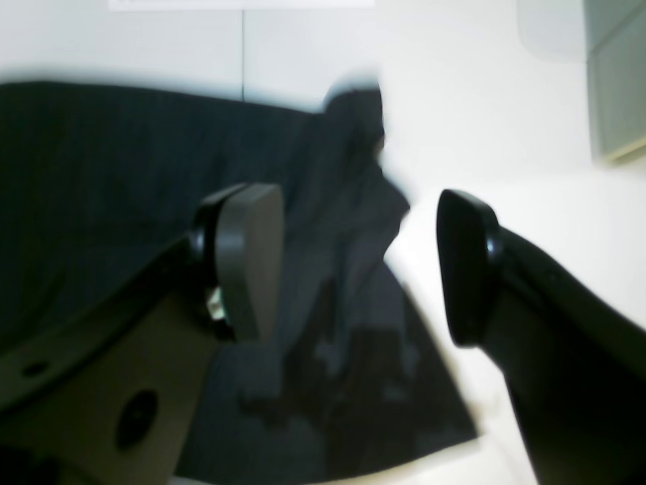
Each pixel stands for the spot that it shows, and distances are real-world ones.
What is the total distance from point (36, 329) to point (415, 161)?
0.31 m

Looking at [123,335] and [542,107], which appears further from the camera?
[542,107]

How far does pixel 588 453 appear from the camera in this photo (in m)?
0.06

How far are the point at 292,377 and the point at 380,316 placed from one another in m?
0.09

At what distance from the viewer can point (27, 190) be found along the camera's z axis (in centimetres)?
29.4

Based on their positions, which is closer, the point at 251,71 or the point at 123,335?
the point at 123,335

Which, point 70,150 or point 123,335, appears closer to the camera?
point 123,335

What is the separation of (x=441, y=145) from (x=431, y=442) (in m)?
0.24

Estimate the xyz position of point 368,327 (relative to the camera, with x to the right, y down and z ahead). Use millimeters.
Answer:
(37, 69, 295)

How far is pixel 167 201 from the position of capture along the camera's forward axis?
30.4 centimetres

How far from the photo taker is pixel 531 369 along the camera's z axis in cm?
7.1

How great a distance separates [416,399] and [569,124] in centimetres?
27.0

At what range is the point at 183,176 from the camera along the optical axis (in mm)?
322

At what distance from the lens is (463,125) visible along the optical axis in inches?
12.33

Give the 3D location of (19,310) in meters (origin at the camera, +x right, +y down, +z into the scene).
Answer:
(-0.212, 0.048, 0.276)

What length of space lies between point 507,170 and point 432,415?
0.21m

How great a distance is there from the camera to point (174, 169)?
0.33 meters

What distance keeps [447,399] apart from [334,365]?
0.304 feet

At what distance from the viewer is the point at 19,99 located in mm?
344

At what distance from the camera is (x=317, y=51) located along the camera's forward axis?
0.33 meters

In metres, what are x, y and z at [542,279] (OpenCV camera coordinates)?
(0.044, 0.008, 0.071)
